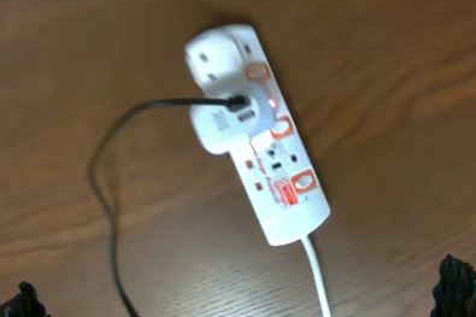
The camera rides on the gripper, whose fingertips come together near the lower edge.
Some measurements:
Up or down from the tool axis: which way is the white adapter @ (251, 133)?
down
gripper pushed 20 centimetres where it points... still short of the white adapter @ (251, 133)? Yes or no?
yes
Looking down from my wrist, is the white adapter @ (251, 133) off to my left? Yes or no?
no
